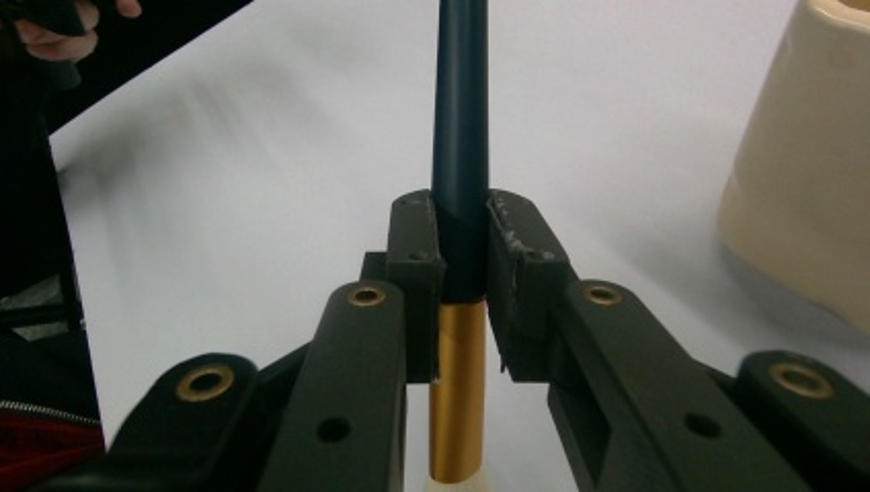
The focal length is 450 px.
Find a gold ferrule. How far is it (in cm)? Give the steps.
Position in the image: (458, 394)
Endpoints: (429, 392), (483, 392)
Span in pixels = 483 - 429 = 54 px
Physical span ≈ 1.2 cm
Depth = focal length × physical span / span in pixels = 450 × 1.2 / 54 = 10.0 cm
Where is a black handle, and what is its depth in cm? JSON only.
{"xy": [460, 132], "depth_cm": 9.4}
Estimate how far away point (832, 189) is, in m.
0.128
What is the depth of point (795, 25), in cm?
11.3
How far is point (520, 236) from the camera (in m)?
0.083
